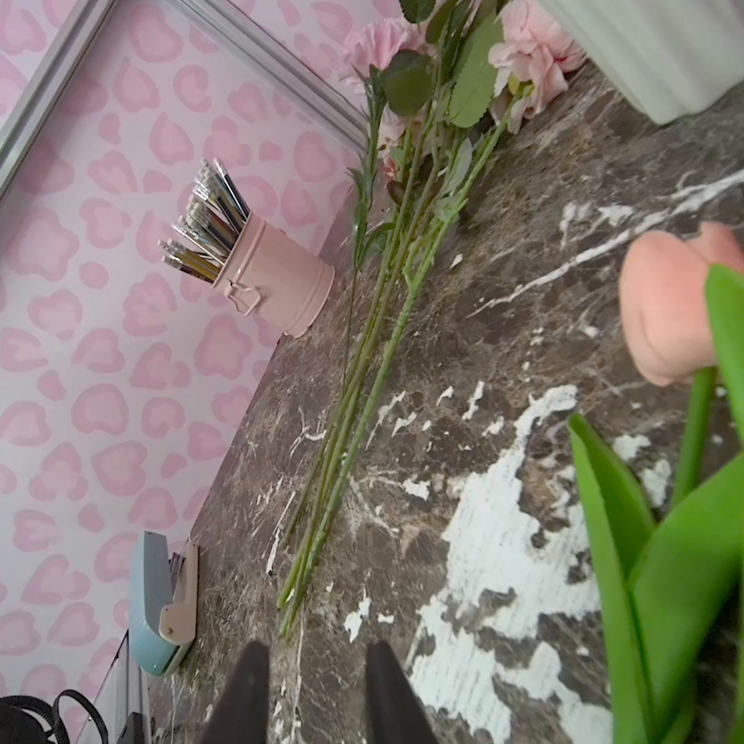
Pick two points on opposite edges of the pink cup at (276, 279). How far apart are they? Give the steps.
Actual size ~ 8.4 cm
Edges: (258, 313), (296, 243)
Size in pixels = sqrt((296 - 258)**2 + (313 - 243)**2) = 80 px
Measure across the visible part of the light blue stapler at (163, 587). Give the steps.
Actual size ~ 13.4 cm
Edges: (160, 675), (166, 538)
Size in pixels = sqrt((166 - 160)**2 + (675 - 538)**2) = 137 px
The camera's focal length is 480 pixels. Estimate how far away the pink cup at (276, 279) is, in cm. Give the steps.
Depth = focal length * actual size / size in pixels = 480 * 8.4 / 80 = 50.4 cm
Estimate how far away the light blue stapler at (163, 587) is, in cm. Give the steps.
Depth = focal length * actual size / size in pixels = 480 * 13.4 / 137 = 46.9 cm
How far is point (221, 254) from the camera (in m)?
0.510
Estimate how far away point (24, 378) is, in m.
0.624
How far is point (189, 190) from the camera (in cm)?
68.5
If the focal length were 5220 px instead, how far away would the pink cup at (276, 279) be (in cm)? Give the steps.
Depth = focal length * actual size / size in pixels = 5220 * 8.4 / 80 = 548.1 cm
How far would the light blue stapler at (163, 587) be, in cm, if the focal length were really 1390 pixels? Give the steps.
Depth = focal length * actual size / size in pixels = 1390 * 13.4 / 137 = 136.0 cm
